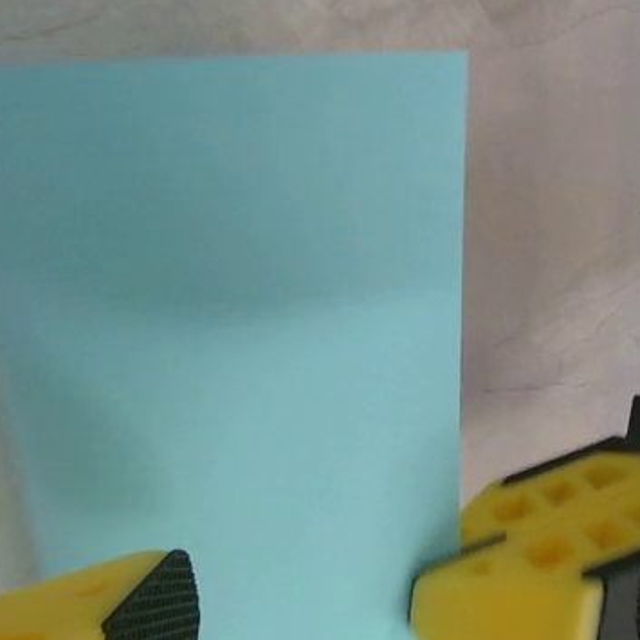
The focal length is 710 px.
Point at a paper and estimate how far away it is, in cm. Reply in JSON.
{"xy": [210, 247], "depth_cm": 11.2}
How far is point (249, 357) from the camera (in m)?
0.119
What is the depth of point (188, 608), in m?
0.091
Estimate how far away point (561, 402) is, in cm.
29.3
